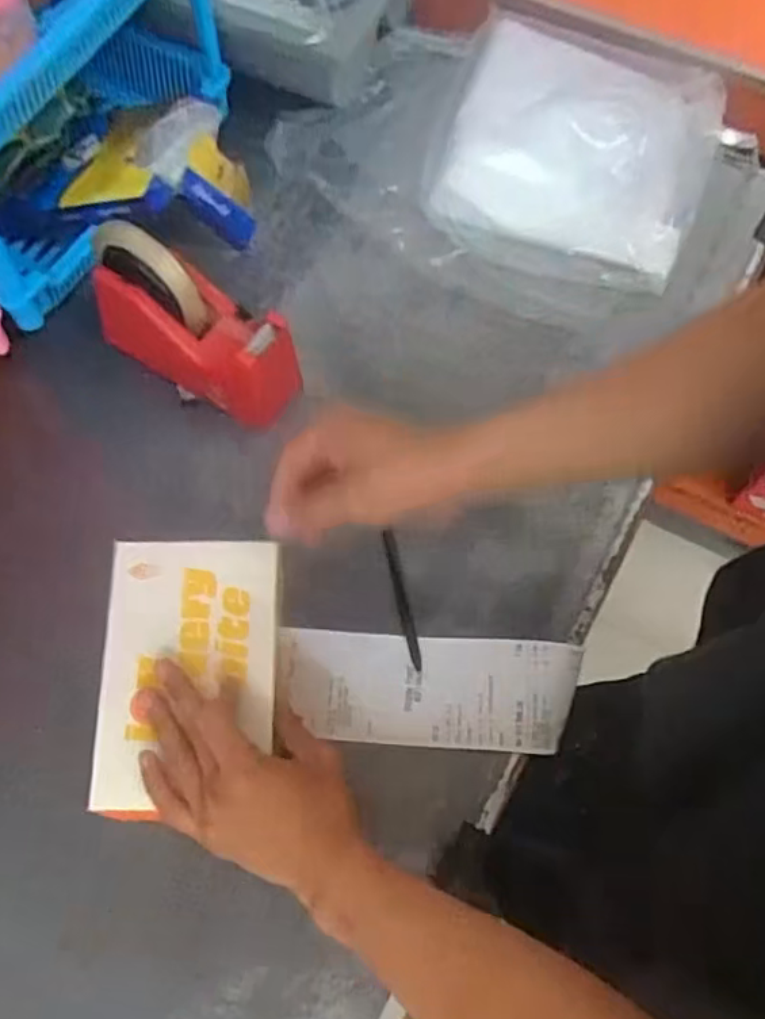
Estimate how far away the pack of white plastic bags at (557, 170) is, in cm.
69.9
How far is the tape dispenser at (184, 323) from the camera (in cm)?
58.6
